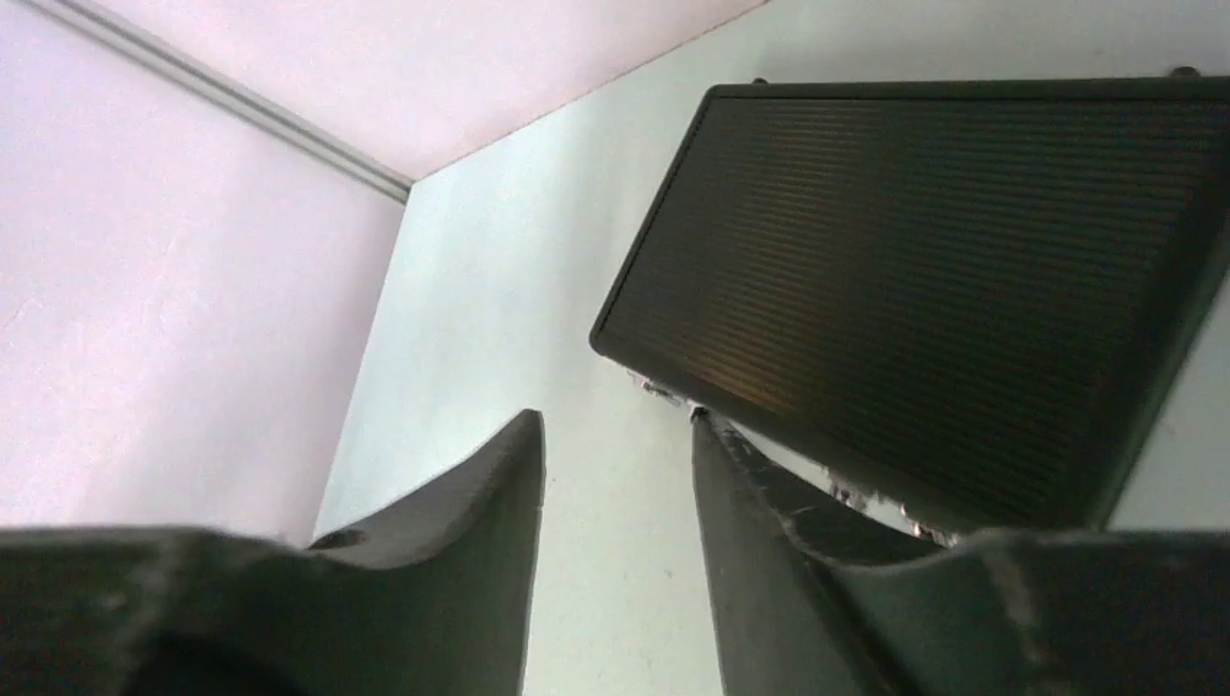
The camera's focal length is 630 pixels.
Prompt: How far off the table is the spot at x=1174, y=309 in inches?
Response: Around 2.2 inches.

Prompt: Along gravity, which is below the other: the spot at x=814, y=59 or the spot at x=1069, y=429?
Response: The spot at x=814, y=59.

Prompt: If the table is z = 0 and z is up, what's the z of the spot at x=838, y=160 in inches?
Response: Around 2.5 inches.

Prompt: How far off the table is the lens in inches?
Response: Around 13.4 inches.

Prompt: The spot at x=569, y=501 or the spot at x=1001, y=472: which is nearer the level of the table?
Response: The spot at x=569, y=501.

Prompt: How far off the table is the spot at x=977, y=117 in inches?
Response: Around 2.5 inches.

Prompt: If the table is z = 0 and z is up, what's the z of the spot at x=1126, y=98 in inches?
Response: Around 2.5 inches.

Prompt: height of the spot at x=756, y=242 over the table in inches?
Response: Around 2.5 inches.

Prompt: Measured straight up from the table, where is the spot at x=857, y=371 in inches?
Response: Around 2.5 inches.

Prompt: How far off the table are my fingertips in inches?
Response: Around 9.2 inches.

